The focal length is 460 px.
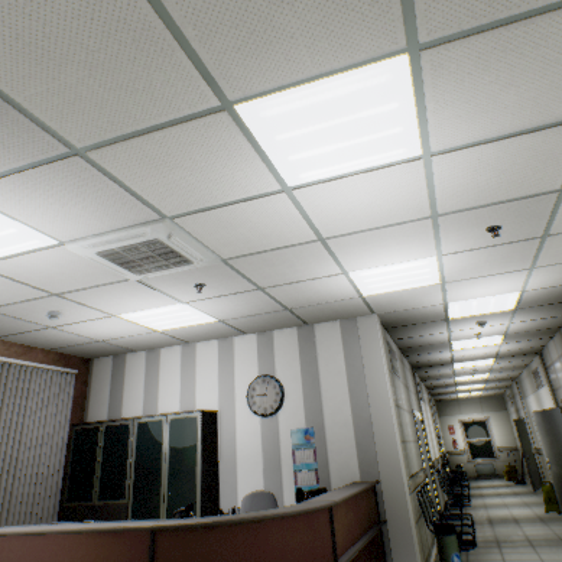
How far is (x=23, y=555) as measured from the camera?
12.7 ft

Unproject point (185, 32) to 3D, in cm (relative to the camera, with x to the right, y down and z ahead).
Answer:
(-43, -112, 194)

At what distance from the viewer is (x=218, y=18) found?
73.8 inches

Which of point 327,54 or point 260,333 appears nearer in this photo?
point 327,54

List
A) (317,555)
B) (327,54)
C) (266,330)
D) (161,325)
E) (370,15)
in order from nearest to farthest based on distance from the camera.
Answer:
(370,15) → (327,54) → (317,555) → (161,325) → (266,330)

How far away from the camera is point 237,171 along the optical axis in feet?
9.98

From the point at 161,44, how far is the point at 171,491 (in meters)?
6.09

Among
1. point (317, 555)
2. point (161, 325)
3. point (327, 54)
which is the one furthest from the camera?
point (161, 325)

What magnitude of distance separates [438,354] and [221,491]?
19.1 ft

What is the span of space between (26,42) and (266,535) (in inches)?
137

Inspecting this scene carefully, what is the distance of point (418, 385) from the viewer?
13.1 metres

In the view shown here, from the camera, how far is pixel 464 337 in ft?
29.5

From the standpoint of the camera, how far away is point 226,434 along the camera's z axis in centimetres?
718

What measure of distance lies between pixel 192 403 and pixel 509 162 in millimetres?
5882

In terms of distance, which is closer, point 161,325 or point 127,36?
point 127,36

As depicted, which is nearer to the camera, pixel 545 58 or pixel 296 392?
pixel 545 58

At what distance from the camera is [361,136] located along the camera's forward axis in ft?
9.10

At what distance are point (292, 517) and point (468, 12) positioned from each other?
357cm

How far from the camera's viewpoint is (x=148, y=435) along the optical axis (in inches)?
275

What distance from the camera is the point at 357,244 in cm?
440

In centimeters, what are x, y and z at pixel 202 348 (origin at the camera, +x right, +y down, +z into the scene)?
(-126, 104, 770)

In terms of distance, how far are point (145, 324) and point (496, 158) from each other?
4958mm

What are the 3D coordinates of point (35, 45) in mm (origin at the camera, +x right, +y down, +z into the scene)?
(-1110, -1063, 1946)
